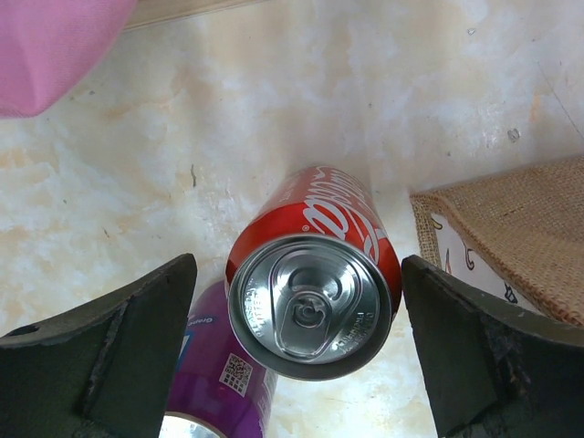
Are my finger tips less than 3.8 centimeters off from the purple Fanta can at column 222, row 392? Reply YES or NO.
NO
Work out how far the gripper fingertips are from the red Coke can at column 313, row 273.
About 0.027 meters
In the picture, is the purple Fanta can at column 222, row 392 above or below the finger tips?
Below
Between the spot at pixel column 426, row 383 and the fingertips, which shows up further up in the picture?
The fingertips
